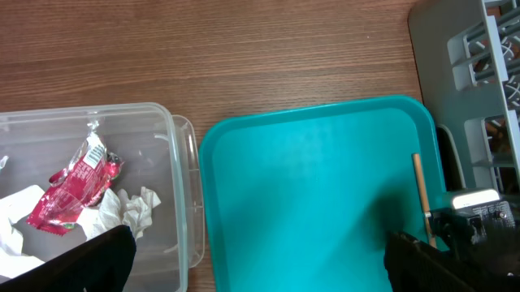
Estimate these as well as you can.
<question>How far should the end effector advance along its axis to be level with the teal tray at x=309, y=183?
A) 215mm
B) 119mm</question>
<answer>A</answer>
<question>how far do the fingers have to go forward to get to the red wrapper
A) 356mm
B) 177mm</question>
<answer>B</answer>
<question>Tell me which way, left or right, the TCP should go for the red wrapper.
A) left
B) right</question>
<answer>A</answer>
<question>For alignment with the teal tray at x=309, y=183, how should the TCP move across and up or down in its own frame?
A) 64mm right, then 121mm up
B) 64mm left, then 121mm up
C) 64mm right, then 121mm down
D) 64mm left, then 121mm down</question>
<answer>C</answer>
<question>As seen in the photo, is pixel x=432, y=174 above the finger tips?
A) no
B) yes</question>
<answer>B</answer>
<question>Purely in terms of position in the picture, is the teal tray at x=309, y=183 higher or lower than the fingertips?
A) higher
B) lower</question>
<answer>A</answer>
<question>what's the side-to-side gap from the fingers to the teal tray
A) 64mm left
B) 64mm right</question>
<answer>B</answer>
